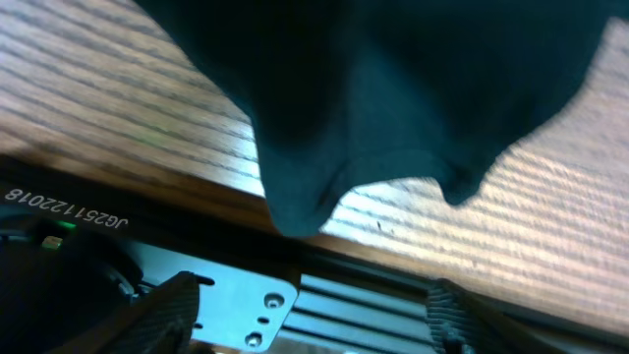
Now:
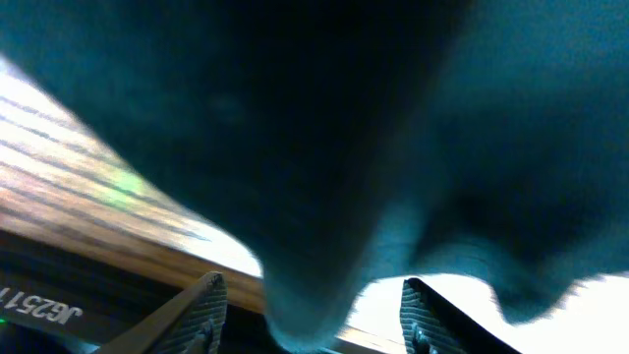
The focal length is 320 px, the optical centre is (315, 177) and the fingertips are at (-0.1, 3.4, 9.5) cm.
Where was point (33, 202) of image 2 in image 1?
[83, 143]
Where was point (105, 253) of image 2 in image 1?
[139, 185]
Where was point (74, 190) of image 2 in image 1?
[114, 130]
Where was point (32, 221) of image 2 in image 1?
[83, 161]
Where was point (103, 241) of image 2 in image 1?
[138, 174]
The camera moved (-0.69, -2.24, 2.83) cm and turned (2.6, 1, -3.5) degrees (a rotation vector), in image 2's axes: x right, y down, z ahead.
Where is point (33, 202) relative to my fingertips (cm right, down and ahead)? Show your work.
In image 1: (83, 143)
Lens distortion: small
Without the rotation = (83, 143) rotated by (-2.6, -1, 3.5) degrees = (78, 143)
Parallax in y = 143 - 202 = -59 px
Pixels from centre = 143 - 177 = -34 px
Depth = (focal length * move down - pixels from centre * move ahead) / parallax = (320 * (-2.24) - (-34) * 2.83) / (-59) = (-716.8 - (-96.22)) / (-59) = -620.58 / (-59) = 10.5 cm
Right of the camera = (x - centre x) * depth / focal length = (33 - 315) * 10.5 / 320 = -9.3 cm
Down from the camera = (y - centre y) * depth / focal length = (202 - 177) * 10.5 / 320 = 0.8 cm
Offset = (right, down, depth) - fingertips = (-9.3, 0.8, 10.5) - (-0.1, 3.4, 9.5) = (-9.2, -2.6, 1.0) cm
Between the fingers? no
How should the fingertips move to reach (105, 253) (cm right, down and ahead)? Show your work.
In image 1: (139, 185)
Lens distortion: small
Without the rotation = (139, 185) rotated by (-2.6, -1, 3.5) degrees = (131, 189)
Parallax in y = 189 - 253 = -64 px
Pixels from centre = 189 - 177 = 12 px
Depth = (focal length * move down - pixels from centre * move ahead) / parallax = (320 * (-2.24) - 12 * 2.83) / (-64) = (-716.8 - 33.96) / (-64) = -750.76 / (-64) = 11.7 cm
Right of the camera = (x - centre x) * depth / focal length = (105 - 315) * 11.7 / 320 = -7.7 cm
Down from the camera = (y - centre y) * depth / focal length = (253 - 177) * 11.7 / 320 = 2.8 cm
Offset = (right, down, depth) - fingertips = (-7.7, 2.8, 11.7) - (-0.1, 3.4, 9.5) = (-7.6, -0.6, 2.2) cm
Between the fingers? no
